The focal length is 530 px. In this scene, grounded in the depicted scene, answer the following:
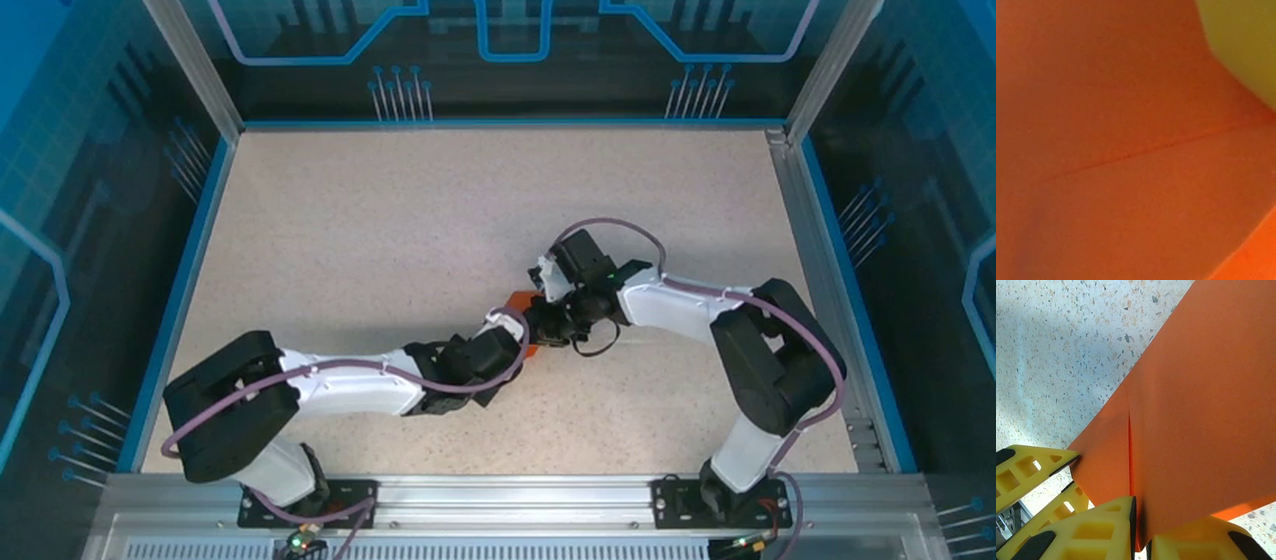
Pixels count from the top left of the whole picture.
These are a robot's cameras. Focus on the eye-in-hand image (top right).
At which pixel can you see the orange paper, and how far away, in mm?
[1076,87], 112 mm

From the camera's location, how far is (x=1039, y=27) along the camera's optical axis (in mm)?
120

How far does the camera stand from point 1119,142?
0.102 m

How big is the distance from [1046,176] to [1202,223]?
0.037 meters

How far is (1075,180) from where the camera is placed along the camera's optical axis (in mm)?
105

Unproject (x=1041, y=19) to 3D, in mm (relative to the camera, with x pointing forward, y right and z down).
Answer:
(120, -21, -27)

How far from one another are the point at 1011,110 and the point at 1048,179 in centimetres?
2.0

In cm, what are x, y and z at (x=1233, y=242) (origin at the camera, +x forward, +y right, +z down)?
(8.5, 1.5, 1.6)

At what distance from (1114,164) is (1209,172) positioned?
0.019m

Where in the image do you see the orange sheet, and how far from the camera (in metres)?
(1076, 141), 0.108 metres

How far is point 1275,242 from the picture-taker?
0.372 feet

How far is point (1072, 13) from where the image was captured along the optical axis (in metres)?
0.118

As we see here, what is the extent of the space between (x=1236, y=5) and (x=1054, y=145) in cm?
6.1

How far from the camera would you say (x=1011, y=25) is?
12.3 cm

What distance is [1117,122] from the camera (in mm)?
104

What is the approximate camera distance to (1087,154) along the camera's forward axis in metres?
0.105
